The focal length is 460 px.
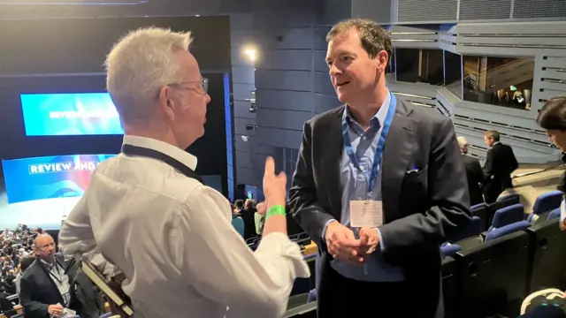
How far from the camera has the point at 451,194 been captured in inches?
58.1

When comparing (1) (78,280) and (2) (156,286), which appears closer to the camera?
(2) (156,286)

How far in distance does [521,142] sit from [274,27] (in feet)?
22.4

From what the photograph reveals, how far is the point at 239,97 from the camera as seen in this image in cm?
1406

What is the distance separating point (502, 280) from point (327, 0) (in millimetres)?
9177

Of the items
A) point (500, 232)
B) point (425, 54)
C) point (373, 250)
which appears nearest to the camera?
point (373, 250)

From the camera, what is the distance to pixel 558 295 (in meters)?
2.22

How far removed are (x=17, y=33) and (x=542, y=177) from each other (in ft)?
35.1

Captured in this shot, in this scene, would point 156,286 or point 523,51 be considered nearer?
point 156,286

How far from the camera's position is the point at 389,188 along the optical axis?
1489 mm

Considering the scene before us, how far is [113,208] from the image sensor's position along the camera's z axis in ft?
3.51

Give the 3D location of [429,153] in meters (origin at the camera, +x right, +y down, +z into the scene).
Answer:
(0.48, -0.02, 1.50)

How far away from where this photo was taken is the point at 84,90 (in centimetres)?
1116

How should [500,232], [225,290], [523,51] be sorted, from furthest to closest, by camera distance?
[523,51] → [500,232] → [225,290]

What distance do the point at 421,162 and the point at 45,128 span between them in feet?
38.5

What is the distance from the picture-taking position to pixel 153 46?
3.50ft

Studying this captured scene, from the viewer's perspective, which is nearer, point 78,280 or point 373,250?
point 373,250

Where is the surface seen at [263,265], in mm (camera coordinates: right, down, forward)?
(-47, 252, 1077)

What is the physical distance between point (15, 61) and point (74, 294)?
8589 millimetres

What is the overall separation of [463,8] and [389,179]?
7.92 meters

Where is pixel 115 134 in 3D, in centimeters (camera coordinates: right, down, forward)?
(-428, -62, 1162)

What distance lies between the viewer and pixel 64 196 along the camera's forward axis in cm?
1148

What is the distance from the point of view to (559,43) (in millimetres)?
6633
